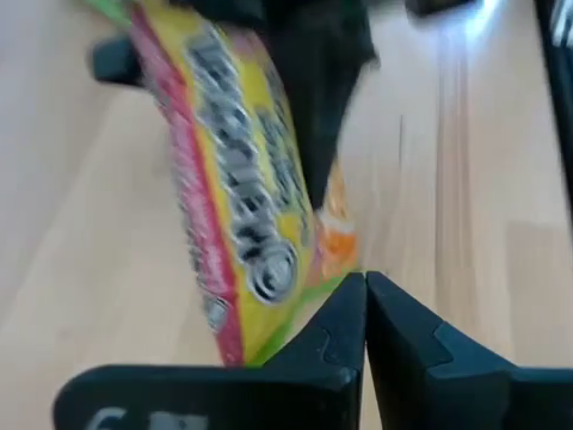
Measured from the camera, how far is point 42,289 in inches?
9.27

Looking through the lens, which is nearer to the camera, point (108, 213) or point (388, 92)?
point (108, 213)

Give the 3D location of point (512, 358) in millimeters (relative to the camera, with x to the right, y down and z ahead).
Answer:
(132, 84, 211)

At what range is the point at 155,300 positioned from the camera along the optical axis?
23.1 centimetres

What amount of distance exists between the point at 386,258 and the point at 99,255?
175 mm

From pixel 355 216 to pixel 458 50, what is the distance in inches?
7.61

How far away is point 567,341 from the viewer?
0.21 m

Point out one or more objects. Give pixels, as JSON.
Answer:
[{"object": "packet", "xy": [245, 203]}]

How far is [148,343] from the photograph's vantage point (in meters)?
0.22

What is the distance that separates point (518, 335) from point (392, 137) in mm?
157

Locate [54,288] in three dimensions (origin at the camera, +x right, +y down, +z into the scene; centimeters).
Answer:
(-13.3, 4.3, 23.6)

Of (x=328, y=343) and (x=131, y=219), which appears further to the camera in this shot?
(x=131, y=219)

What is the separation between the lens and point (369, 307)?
0.09m

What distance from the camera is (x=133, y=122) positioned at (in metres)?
0.29

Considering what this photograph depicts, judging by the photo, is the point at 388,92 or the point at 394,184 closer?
the point at 394,184

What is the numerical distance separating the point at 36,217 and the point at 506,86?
1.182ft

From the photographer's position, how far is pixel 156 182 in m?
0.27

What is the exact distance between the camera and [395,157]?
274 mm
